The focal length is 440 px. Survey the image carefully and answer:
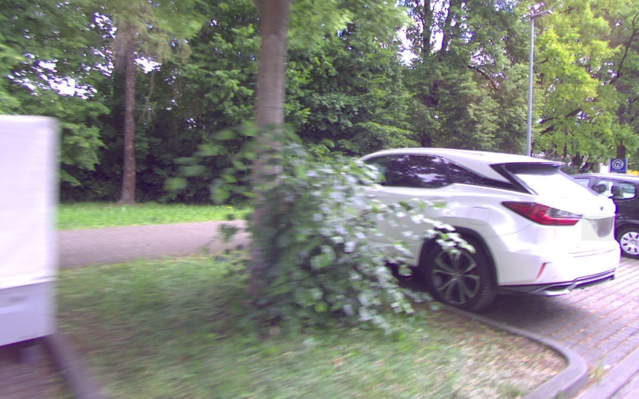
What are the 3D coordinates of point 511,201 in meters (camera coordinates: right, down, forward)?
(1.82, 0.02, 4.26)

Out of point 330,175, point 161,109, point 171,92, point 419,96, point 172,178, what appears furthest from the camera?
point 419,96

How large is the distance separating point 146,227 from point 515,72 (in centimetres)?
1568

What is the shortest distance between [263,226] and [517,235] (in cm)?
238

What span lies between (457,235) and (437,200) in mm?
407

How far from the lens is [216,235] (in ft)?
15.1

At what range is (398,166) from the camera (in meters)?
5.58

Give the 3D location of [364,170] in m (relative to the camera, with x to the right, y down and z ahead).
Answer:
(0.44, -0.27, 4.36)

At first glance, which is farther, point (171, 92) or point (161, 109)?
point (161, 109)

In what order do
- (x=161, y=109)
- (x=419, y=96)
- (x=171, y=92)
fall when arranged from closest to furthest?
(x=171, y=92)
(x=161, y=109)
(x=419, y=96)

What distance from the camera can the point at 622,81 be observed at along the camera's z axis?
26529 millimetres

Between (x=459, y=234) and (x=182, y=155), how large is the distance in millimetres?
3203

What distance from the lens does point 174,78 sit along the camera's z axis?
564 inches

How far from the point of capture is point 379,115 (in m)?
15.9

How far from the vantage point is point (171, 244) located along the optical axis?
22.6ft

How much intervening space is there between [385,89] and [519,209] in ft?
40.7

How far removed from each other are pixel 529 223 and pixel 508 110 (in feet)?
51.1

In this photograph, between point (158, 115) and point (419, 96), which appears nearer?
point (158, 115)

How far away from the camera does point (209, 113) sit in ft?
56.1

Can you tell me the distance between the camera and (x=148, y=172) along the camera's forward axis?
1606cm

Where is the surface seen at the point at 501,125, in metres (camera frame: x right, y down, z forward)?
(7.29, -2.87, 17.82)

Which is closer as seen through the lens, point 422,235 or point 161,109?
point 422,235

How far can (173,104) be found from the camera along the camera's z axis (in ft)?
48.3
